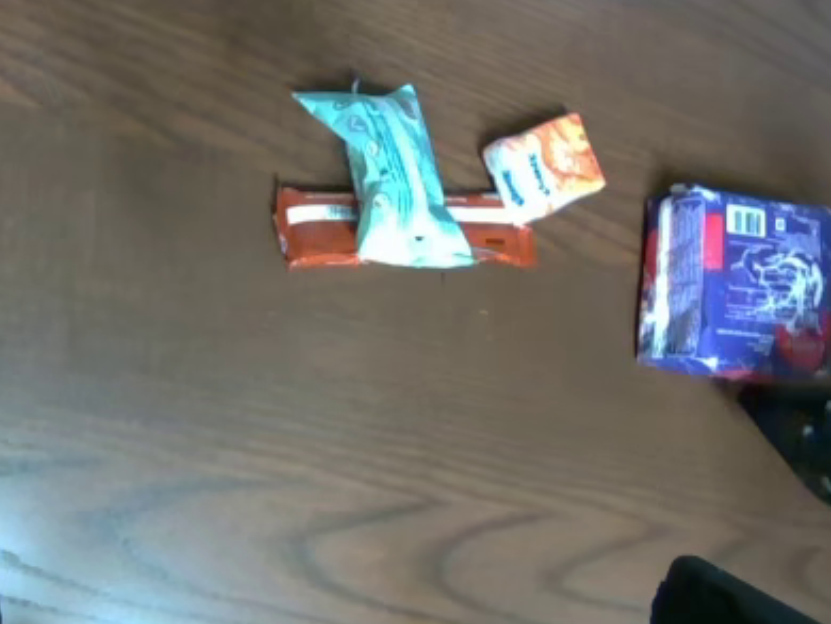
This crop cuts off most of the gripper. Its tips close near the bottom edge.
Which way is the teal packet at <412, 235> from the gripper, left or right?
right
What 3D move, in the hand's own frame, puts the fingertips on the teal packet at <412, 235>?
right: 2.0 inches / down: 1.5 inches / forward: 11.7 inches
